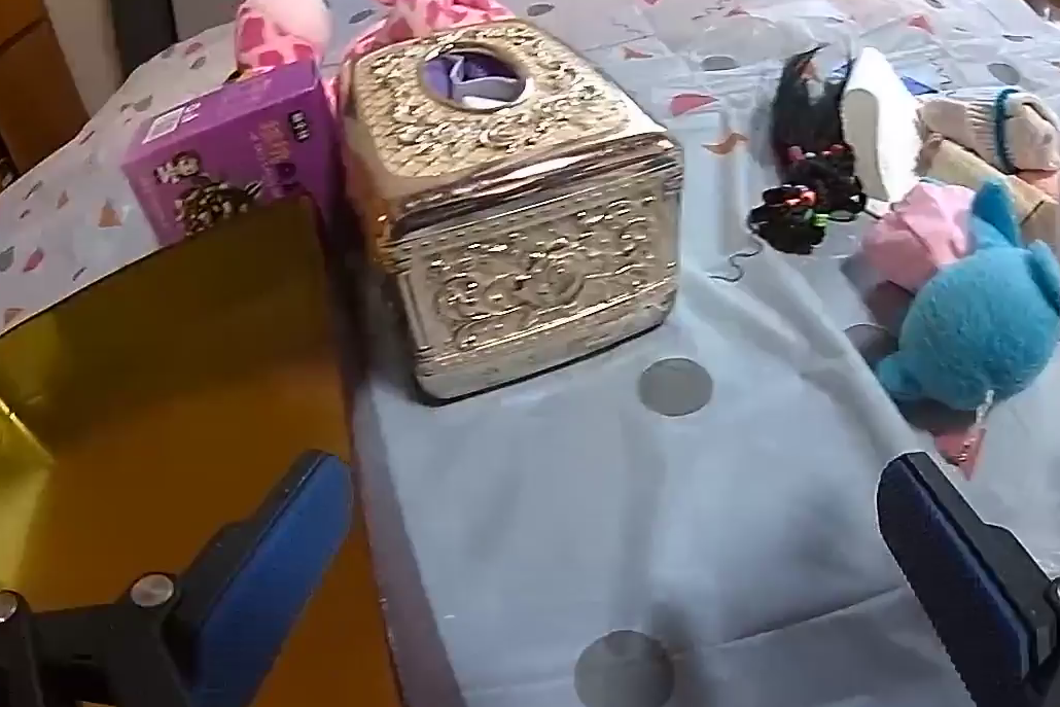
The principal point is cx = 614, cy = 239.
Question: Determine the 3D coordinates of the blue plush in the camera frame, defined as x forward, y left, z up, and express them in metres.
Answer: [0.201, -0.137, -0.020]

